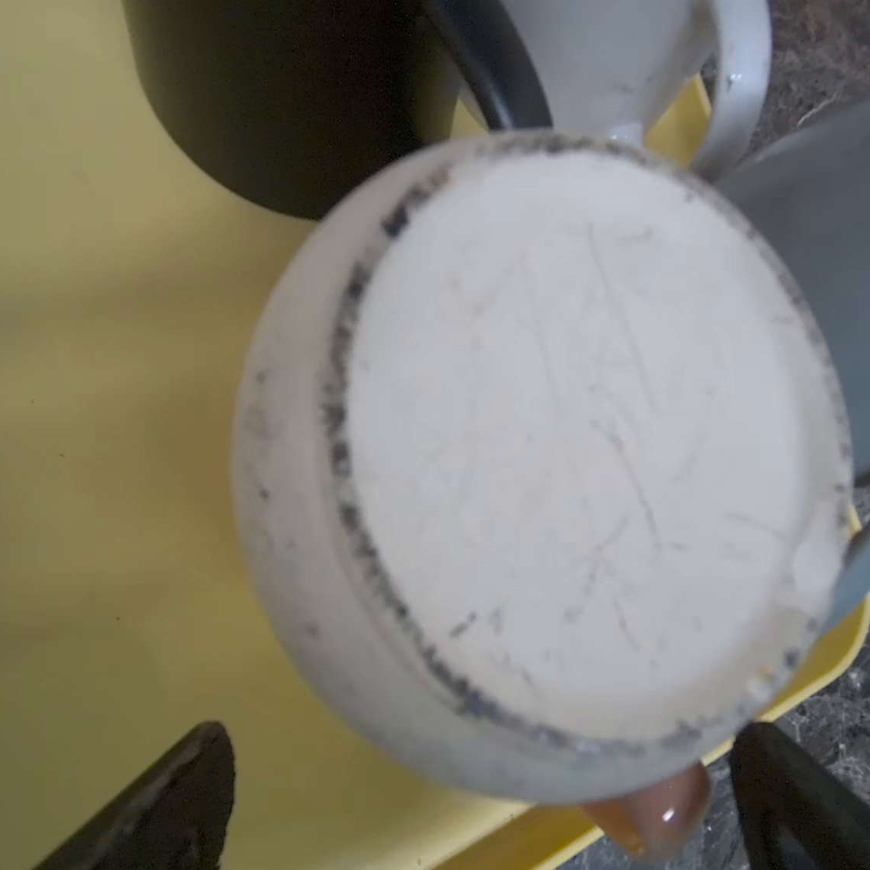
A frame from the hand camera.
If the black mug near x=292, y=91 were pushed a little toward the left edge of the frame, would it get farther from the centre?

Yes.

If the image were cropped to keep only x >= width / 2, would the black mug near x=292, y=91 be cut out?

Yes.

